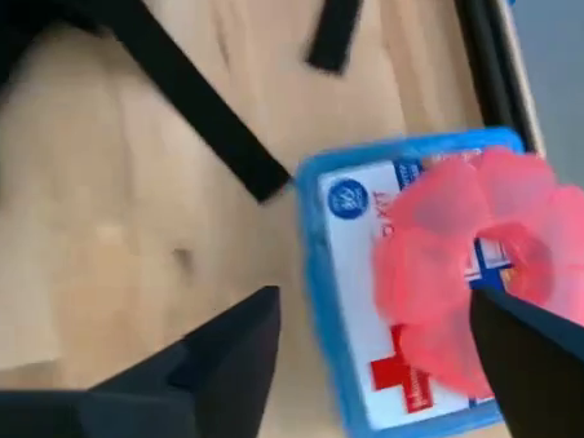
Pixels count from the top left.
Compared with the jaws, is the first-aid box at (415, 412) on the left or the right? right
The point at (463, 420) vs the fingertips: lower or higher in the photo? lower
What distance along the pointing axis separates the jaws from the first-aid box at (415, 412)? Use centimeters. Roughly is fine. 5
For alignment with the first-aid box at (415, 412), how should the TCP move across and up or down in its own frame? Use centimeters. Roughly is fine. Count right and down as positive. 2, 9
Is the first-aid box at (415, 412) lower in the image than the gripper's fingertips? yes
